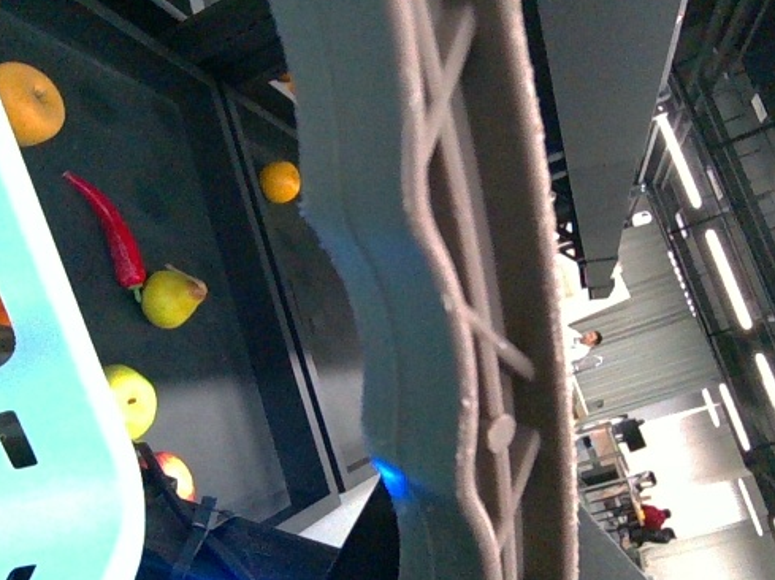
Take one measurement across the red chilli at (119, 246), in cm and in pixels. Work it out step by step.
Real span: about 13.4 cm
Endpoints: (86, 181), (139, 286)
Apparent span = sqrt((139 - 86)^2 + (286 - 181)^2) = 118 px
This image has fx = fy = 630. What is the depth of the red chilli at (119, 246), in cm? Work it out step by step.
Depth = focal length * real span / apparent span = 630 * 13.4 / 118 = 71.5 cm
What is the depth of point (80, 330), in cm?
21.1
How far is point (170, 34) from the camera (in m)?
0.962
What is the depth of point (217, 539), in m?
0.300
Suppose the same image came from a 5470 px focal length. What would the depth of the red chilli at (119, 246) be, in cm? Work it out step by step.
Depth = focal length * real span / apparent span = 5470 * 13.4 / 118 = 621.2 cm
